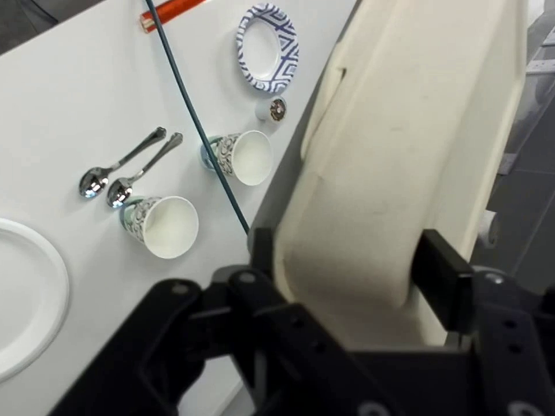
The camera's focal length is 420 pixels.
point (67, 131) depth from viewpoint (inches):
22.7
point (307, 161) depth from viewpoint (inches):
6.2
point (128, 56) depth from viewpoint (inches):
24.4
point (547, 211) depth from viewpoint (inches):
31.8
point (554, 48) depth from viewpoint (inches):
48.4
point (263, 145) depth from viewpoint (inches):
27.0
